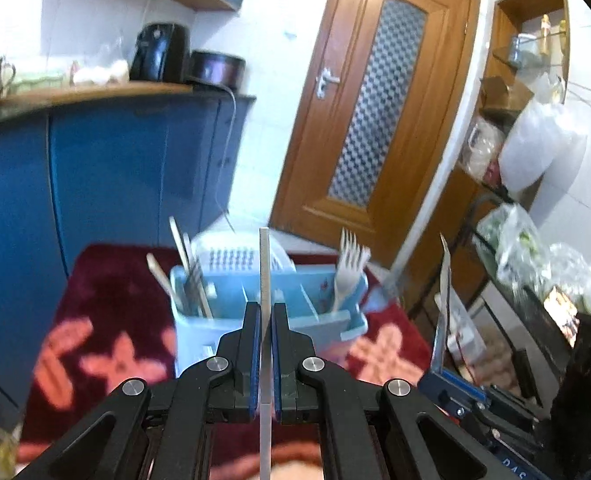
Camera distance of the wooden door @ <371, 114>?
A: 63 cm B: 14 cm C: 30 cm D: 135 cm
D
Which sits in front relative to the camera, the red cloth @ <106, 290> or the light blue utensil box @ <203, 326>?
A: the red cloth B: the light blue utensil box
B
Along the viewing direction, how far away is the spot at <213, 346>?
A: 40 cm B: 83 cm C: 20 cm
C
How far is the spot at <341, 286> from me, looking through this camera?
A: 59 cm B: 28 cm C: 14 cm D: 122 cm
B
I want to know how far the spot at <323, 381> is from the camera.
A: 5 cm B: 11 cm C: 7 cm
C
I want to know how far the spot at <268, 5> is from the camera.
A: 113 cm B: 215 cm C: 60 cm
A
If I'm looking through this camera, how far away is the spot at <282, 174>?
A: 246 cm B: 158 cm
B
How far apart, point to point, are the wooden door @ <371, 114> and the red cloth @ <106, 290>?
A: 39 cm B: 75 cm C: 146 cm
C
